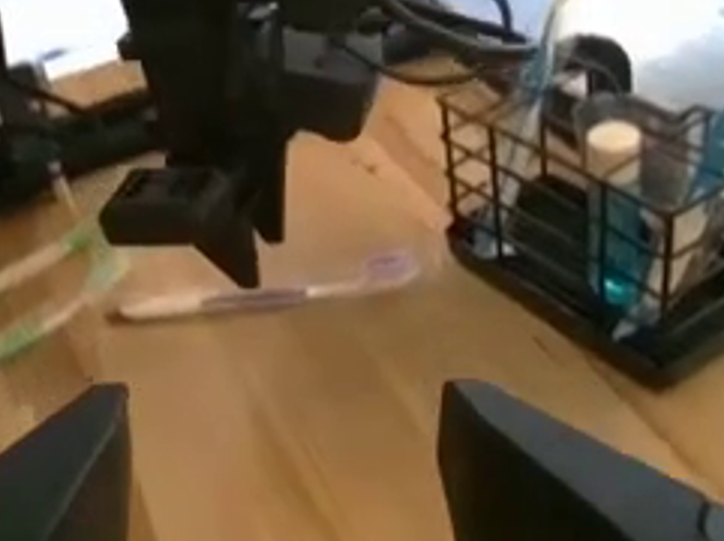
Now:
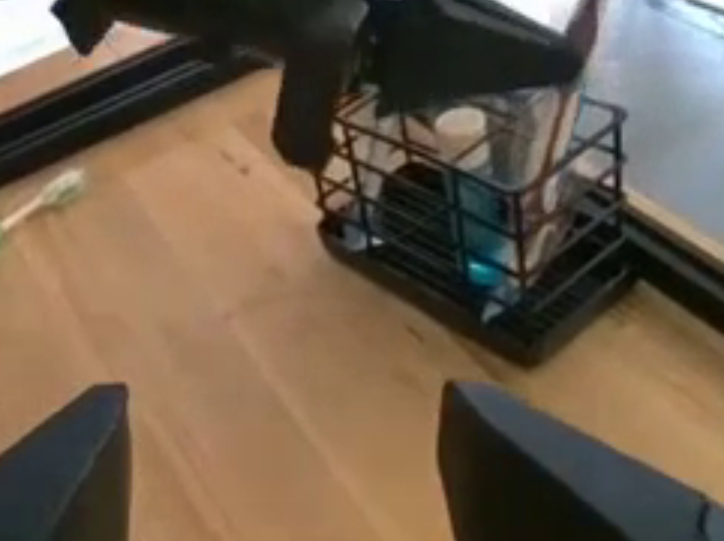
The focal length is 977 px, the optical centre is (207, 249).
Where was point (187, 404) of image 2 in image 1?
[304, 391]
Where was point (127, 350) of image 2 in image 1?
[247, 333]
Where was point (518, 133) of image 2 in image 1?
[672, 154]
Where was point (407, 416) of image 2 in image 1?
hidden
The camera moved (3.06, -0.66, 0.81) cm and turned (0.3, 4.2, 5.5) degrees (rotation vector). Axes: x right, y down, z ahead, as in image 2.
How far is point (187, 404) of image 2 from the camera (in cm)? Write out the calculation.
Same point in image 1: (304, 391)
Lens distortion: small
With the camera's turn undone = (304, 391) rotated by (-0.3, -4.2, -5.5) degrees = (246, 389)
Disparity in x = 246 − 187 = 59 px
Pixels from centre = 246 − 207 = 39 px
Depth = (focal length × move right − pixels from centre × move ahead) ÷ disparity = (977 × 3.06 − 39 × 0.81) ÷ 59 = (2989.62 − 31.59) ÷ 59 = 2958.03 ÷ 59 = 50.1 cm
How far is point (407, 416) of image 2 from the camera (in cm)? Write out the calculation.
Same point in image 1: hidden, so can't triangulate
Depth by eye ≈ 45.5 cm
